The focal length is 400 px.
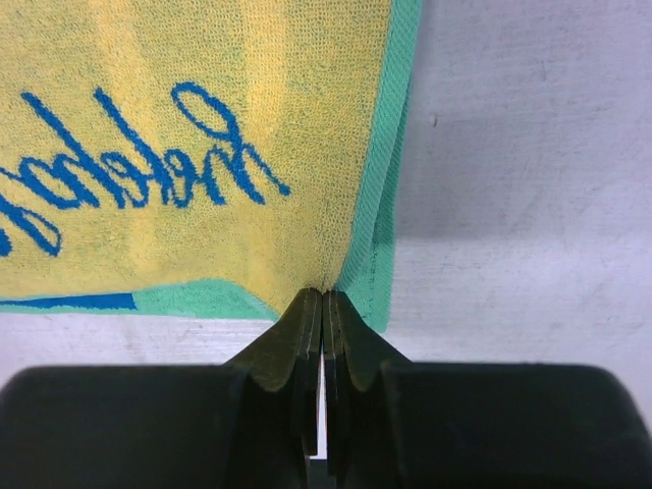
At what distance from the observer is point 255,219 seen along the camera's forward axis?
0.17m

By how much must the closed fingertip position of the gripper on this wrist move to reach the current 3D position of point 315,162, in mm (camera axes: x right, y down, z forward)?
(0, -50, 4)

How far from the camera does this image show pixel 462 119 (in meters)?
0.15

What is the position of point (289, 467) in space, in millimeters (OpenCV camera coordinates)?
(-6, 37, 66)

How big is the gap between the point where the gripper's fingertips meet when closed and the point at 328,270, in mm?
27

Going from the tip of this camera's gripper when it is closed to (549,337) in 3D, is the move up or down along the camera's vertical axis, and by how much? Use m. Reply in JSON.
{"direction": "down", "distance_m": 0.028}

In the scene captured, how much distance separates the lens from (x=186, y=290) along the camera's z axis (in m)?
0.20

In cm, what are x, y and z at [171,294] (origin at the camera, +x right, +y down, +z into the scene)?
(-7.5, 2.5, 19.7)

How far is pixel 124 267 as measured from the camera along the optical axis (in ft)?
0.60

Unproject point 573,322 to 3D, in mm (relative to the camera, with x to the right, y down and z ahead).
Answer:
(119, 38, 190)

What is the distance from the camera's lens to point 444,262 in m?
0.18

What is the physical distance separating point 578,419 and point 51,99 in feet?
0.59

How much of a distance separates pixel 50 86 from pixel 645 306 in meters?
0.27

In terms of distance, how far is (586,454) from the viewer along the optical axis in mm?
28

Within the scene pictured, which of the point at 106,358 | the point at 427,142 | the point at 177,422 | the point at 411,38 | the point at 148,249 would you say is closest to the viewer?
the point at 177,422

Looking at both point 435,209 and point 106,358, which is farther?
point 106,358

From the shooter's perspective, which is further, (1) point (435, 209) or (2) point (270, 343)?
(1) point (435, 209)

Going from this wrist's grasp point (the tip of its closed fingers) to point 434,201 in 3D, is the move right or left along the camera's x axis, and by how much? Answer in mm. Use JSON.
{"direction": "right", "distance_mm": 48}

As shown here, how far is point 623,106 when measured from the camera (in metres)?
0.14

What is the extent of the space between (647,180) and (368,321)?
129 millimetres

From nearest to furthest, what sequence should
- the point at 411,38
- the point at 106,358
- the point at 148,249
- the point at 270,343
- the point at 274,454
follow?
the point at 274,454 → the point at 270,343 → the point at 411,38 → the point at 148,249 → the point at 106,358

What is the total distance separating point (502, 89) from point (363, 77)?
5.0 centimetres

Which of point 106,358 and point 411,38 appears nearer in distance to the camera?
point 411,38

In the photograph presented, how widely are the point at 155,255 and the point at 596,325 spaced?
0.684 feet

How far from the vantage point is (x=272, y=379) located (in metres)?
0.07

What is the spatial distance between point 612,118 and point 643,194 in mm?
36

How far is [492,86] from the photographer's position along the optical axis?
14.0 cm
